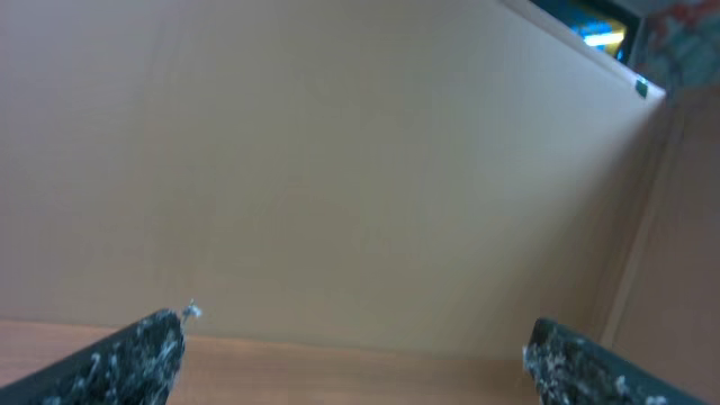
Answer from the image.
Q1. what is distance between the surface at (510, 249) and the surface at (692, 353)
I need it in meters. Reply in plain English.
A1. As the crow flies, the surface at (510, 249) to the surface at (692, 353) is 0.469 meters.

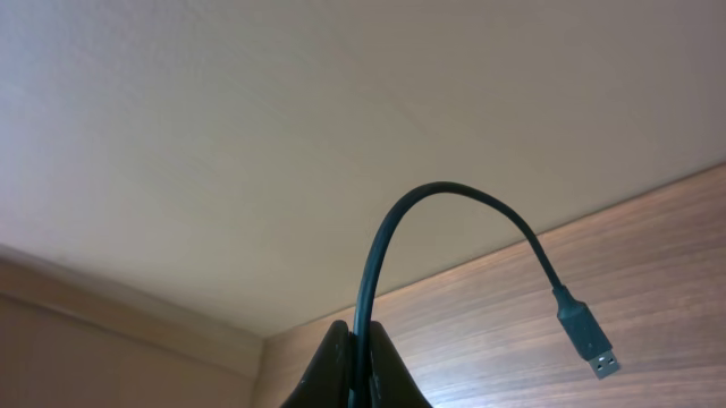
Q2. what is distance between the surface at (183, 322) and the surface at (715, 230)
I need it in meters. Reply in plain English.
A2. As the crow flies, the surface at (183, 322) to the surface at (715, 230) is 1.065 meters.

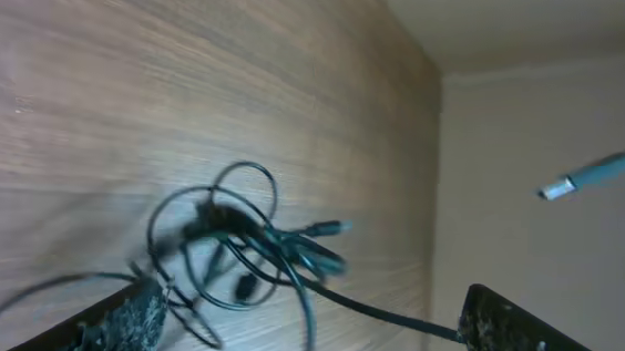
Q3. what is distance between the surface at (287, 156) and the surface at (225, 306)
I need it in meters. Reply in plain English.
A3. As the crow flies, the surface at (287, 156) to the surface at (225, 306) is 0.187 meters.

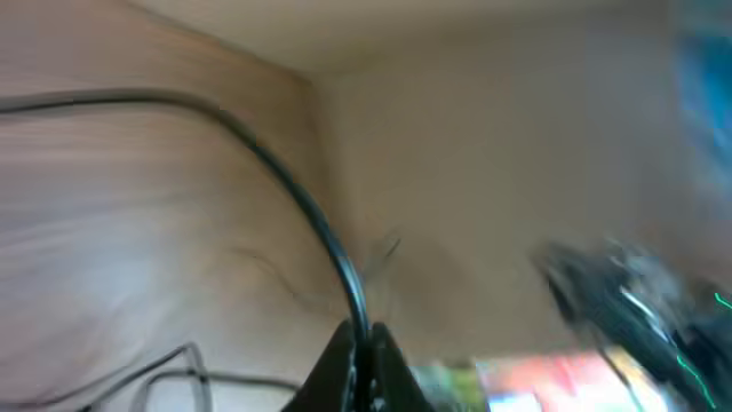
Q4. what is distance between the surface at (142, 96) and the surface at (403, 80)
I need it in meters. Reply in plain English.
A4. As the crow flies, the surface at (142, 96) to the surface at (403, 80) is 0.618 meters.

